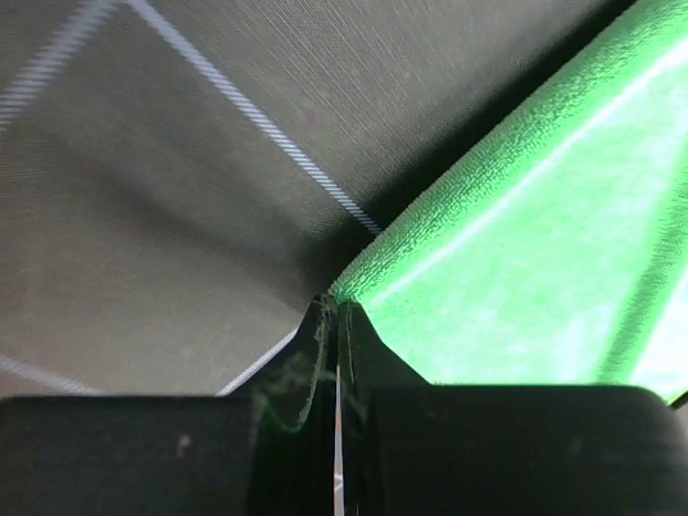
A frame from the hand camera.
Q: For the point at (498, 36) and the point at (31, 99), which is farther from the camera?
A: point at (498, 36)
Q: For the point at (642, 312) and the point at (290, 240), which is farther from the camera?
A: point at (642, 312)
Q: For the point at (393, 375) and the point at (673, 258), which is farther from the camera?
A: point at (673, 258)
